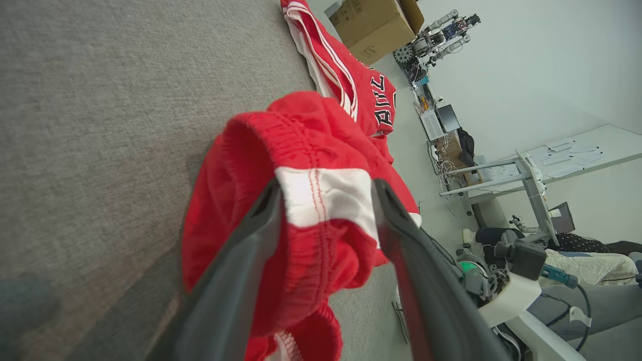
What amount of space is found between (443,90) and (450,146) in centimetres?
91.1

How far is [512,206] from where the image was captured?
111.26 inches

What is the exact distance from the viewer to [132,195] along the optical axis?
0.108 metres

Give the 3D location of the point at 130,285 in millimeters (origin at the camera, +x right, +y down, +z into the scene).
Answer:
(-80, 48, 98)

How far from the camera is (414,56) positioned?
2894 mm

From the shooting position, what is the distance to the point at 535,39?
101.81 inches

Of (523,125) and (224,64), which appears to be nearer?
(224,64)

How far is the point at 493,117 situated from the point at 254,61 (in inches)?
137.65

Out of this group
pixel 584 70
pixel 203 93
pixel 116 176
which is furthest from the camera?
pixel 584 70

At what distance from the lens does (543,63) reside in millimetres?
2608

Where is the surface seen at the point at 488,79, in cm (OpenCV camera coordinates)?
(199.0, -108.2, 284.4)

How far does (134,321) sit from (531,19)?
3.843 m

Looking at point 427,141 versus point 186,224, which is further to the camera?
point 427,141

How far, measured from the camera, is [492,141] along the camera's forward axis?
2966 mm

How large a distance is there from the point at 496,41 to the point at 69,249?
3.712 metres

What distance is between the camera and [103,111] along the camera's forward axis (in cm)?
10.8

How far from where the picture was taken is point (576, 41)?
244.9 centimetres

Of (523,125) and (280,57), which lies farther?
(523,125)

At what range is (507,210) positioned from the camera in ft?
9.335

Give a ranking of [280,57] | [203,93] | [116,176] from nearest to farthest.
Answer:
[116,176]
[203,93]
[280,57]

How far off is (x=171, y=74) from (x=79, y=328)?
0.424ft

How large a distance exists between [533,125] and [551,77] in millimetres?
544

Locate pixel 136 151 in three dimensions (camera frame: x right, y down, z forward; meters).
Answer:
(-0.089, -0.009, 0.115)
